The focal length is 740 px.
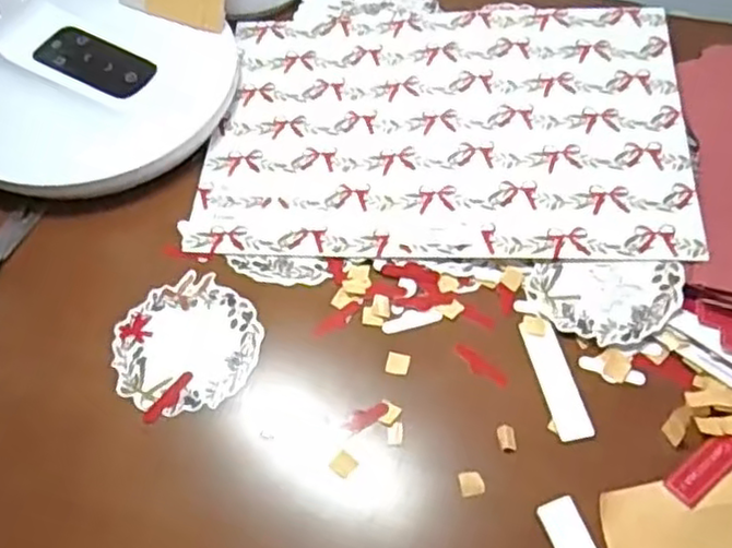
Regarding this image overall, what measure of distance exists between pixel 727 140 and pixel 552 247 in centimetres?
12.2

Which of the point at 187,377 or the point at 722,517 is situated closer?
the point at 722,517

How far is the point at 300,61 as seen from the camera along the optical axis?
0.45 metres

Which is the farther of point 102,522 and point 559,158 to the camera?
point 559,158

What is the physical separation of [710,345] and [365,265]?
0.540ft

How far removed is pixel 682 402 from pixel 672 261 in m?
0.07

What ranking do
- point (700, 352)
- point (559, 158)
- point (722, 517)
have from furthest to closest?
point (559, 158), point (700, 352), point (722, 517)

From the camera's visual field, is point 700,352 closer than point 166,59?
Yes

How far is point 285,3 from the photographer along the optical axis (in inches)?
18.87

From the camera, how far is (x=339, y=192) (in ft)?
1.28

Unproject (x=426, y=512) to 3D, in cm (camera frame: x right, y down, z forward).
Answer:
(2.5, 9.9, 30.6)

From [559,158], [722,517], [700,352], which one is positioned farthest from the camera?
[559,158]

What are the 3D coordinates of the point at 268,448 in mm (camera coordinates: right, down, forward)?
(-43, 76, 321)

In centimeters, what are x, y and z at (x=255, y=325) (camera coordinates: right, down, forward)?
(-5.3, 2.5, 35.3)

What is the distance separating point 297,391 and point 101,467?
9.0 cm

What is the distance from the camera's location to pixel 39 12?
16.48 inches

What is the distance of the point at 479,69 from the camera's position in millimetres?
422

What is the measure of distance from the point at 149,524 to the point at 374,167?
0.679 feet

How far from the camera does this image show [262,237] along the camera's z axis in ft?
1.24

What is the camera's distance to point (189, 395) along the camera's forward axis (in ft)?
1.09

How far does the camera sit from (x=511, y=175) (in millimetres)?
382

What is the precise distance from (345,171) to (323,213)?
0.03 m

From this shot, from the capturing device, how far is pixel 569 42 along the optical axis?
0.43 m
